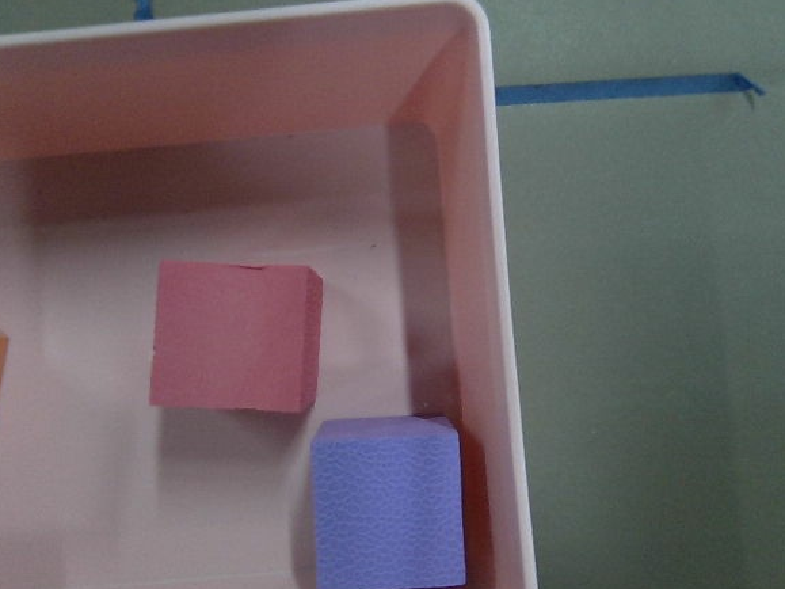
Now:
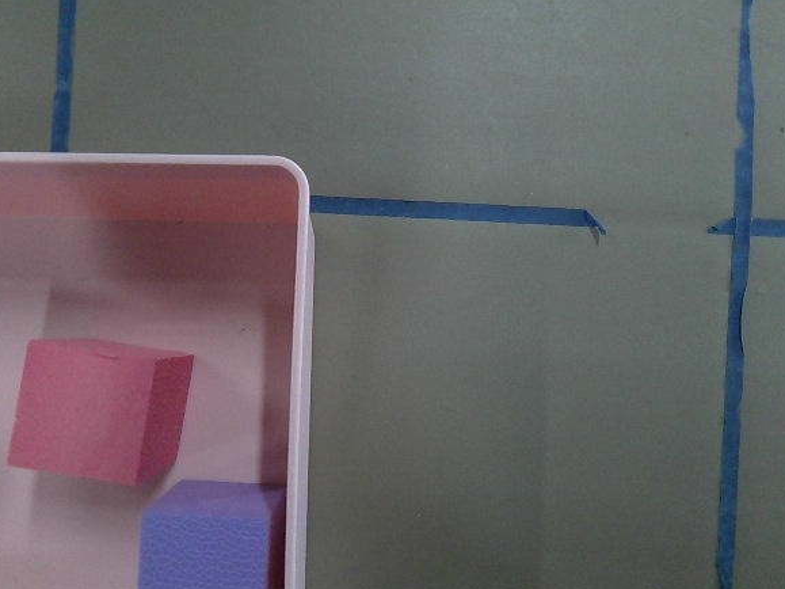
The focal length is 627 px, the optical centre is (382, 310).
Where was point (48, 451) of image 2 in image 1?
[194, 383]
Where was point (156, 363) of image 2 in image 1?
[307, 271]
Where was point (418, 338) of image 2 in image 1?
[569, 235]
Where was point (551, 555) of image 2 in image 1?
[746, 460]
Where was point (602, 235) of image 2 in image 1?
[759, 98]
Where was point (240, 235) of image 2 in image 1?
[359, 141]
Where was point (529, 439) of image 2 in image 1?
[706, 333]
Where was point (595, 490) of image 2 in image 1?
out of view
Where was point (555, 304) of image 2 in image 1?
[715, 181]
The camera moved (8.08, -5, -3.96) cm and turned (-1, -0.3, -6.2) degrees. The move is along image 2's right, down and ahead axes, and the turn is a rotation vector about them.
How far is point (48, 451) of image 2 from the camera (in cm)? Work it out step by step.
Same point in image 1: (194, 383)
Lens distortion: small
Corrected for the turn = (194, 383) rotated by (1, 0.3, 6.2) degrees = (192, 351)
Parallax in x = 192 - 48 = 144 px
Pixels from centre = 192 - 382 = -190 px
Depth = (focal length × move right - pixels from centre × move ahead) / parallax = (627 × 8.08 - (-190) × (-3.96)) / 144 = (5066.16 - 752.4) / 144 = 4313.76 / 144 = 30.0 cm
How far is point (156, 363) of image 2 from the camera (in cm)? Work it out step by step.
Same point in image 1: (307, 271)
Lens distortion: small
Corrected for the turn = (307, 271) rotated by (1, 0.3, 6.2) degrees = (315, 252)
Parallax in x = 315 - 156 = 159 px
Pixels from centre = 315 - 382 = -67 px
Depth = (focal length × move right - pixels from centre × move ahead) / parallax = (627 × 8.08 - (-67) × (-3.96)) / 159 = (5066.16 - 265.32) / 159 = 4800.84 / 159 = 30.2 cm
